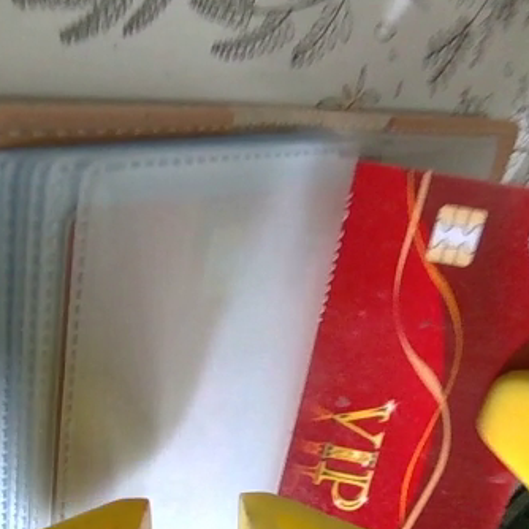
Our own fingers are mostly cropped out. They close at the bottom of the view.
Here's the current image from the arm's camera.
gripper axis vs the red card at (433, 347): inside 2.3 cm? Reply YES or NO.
NO.

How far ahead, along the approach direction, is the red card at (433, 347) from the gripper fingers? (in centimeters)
4.0

